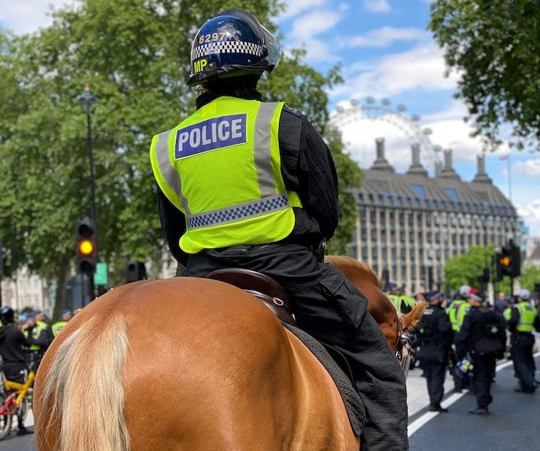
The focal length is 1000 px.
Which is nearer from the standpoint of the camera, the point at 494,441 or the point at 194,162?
the point at 194,162

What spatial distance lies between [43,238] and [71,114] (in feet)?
17.9

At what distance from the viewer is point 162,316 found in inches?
115

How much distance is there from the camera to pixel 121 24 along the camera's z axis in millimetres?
40000

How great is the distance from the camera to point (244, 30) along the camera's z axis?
12.8 feet

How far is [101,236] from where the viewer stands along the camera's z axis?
4409 centimetres

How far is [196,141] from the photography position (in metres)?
3.69

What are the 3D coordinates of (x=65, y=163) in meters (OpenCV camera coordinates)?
(-8.96, -2.72, 43.97)

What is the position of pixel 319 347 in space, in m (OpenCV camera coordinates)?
(0.18, 0.44, 3.63)

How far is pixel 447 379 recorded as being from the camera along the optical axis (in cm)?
2291

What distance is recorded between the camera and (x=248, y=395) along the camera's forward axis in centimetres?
294

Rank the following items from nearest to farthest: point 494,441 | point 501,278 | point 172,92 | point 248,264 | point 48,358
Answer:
point 48,358, point 248,264, point 494,441, point 501,278, point 172,92

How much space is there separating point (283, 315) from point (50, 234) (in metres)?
39.8

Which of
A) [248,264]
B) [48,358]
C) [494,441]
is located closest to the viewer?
[48,358]

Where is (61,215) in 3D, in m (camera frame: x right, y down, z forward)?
(-8.63, -0.40, 41.50)

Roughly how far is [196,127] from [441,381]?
12.6 m

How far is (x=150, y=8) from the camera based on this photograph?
136 ft

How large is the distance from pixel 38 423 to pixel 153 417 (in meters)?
0.47

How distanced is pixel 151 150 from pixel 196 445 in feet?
5.04

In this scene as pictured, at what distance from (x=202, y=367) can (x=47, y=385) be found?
1.58 ft

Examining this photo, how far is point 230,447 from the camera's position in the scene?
284 cm

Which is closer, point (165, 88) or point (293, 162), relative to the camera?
point (293, 162)

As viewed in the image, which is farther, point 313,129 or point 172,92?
point 172,92
